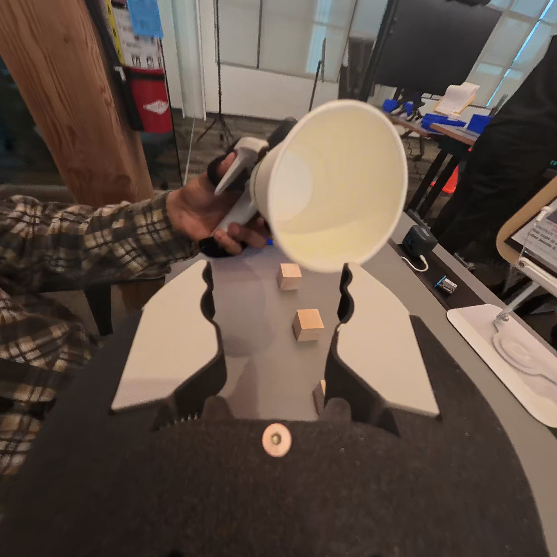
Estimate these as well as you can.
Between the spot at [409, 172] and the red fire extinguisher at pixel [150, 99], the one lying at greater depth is the spot at [409, 172].
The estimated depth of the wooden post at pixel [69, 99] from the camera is 51.9 cm.
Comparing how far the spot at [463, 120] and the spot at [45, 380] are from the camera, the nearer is the spot at [45, 380].
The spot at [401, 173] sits 13.7 cm from the camera.
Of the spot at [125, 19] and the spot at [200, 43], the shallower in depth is the spot at [125, 19].
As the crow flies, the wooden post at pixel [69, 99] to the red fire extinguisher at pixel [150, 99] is 16.7 cm.
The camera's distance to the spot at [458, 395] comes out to 6.2 cm.
